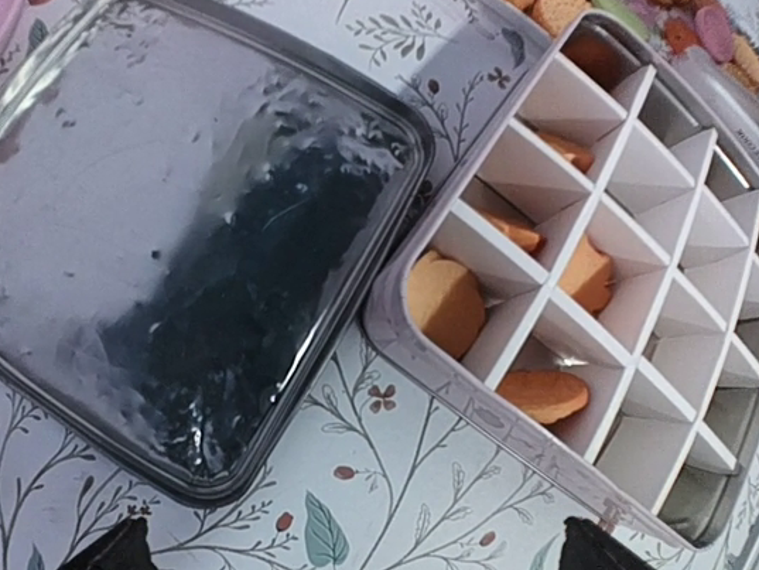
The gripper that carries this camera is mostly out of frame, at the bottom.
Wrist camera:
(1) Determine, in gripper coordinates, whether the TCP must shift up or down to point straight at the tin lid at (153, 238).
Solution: up
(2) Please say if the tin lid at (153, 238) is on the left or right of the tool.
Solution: left
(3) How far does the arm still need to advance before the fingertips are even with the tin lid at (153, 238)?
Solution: 0.108 metres
